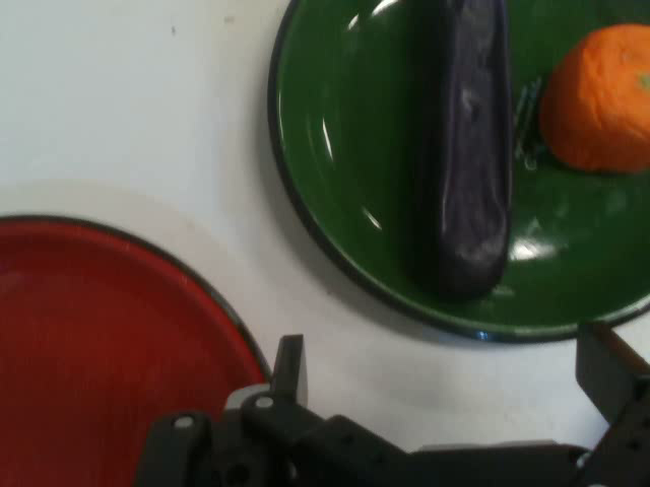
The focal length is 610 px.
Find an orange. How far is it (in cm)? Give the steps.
Location: (599, 96)
Edges: (594, 31), (594, 170)
Size in pixels = 170 − 31 = 139 px
Actual size ≈ 6.3 cm
Distance = focal length × actual size ÷ size in pixels = 610 × 6.3 ÷ 139 = 27.6 cm
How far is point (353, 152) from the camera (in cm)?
30.4
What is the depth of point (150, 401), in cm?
28.4
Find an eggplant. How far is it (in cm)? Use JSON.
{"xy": [467, 152], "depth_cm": 26.7}
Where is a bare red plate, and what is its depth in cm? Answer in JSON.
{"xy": [103, 346], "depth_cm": 28.8}
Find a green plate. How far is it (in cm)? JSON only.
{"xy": [335, 152], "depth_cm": 30.1}
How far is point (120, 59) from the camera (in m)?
0.32
